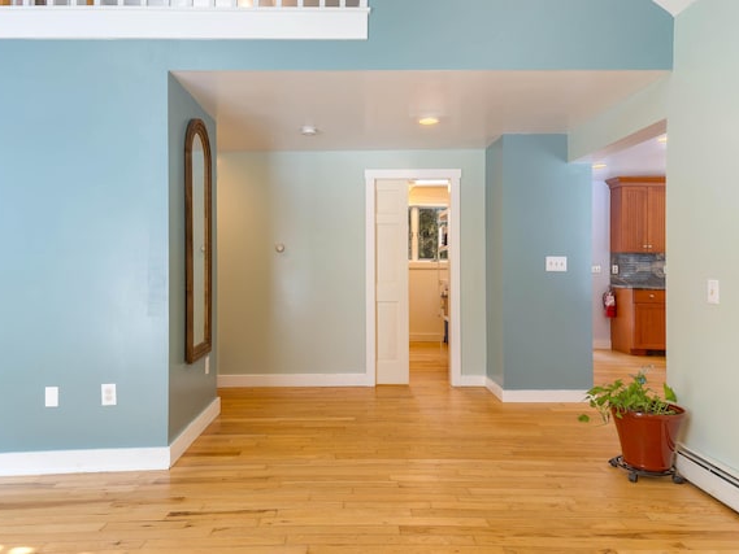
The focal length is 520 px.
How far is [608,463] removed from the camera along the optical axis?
2.96 metres

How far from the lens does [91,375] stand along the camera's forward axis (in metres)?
2.79

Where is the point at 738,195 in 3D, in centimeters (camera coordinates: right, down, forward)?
(171, -38, 244)

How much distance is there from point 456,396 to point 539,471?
1622 mm

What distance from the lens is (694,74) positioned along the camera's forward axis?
272 cm

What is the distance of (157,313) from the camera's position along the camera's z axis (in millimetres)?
2810

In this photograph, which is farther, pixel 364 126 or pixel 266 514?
pixel 364 126

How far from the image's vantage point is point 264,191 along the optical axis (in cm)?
474

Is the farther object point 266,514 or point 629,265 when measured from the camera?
point 629,265

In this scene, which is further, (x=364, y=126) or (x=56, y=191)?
(x=364, y=126)

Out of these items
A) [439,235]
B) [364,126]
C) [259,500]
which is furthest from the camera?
[439,235]

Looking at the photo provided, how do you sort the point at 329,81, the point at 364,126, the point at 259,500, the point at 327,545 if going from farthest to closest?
the point at 364,126, the point at 329,81, the point at 259,500, the point at 327,545

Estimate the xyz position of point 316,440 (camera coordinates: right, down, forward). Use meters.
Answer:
(-0.34, 1.05, 3.31)

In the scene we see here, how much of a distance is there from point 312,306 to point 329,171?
1260 millimetres

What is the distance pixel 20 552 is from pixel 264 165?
3477 millimetres

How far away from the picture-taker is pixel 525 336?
4263mm

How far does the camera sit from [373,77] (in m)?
2.91

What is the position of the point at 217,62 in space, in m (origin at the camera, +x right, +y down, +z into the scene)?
(-0.83, -1.16, 2.79)

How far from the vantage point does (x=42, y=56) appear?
275cm

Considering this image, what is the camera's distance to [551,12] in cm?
290

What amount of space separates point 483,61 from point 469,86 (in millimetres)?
231

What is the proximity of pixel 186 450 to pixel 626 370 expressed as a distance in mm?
4512

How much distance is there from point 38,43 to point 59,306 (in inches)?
56.1
